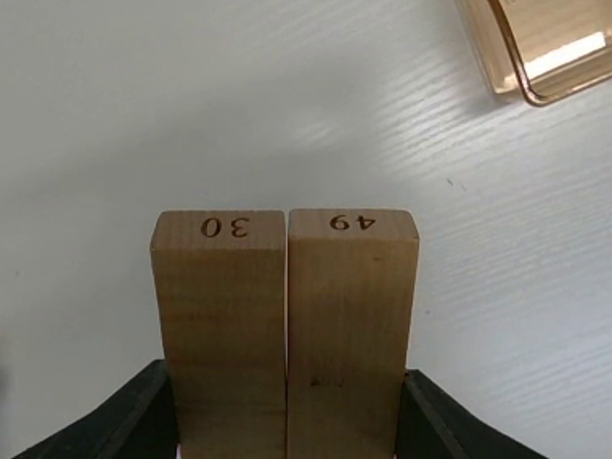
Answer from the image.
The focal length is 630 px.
deeper object, the numbered bars at (228, 363) vs point (481, 175)	point (481, 175)
more distant of point (251, 257) / point (434, 321)	point (434, 321)
depth at point (577, 300)	29.7 centimeters
camera range to point (102, 58)	29.6 centimeters
point (370, 215)/point (543, 26) farther from lens	point (543, 26)
the numbered bars at (228, 363) / point (543, 26) distance	22.4 centimeters
